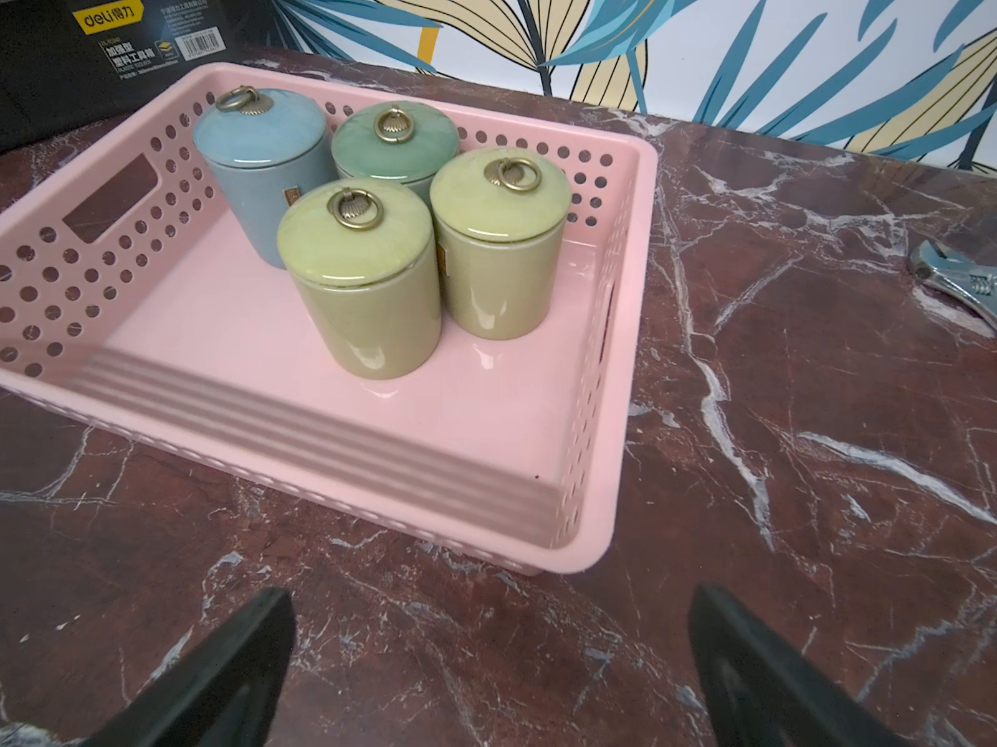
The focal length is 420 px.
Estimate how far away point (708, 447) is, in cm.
25.5
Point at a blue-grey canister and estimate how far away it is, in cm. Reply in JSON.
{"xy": [261, 175], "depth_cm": 25.8}
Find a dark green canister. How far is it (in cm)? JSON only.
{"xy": [398, 144], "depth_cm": 25.1}
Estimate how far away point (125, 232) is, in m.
0.282
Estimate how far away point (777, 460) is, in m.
0.251
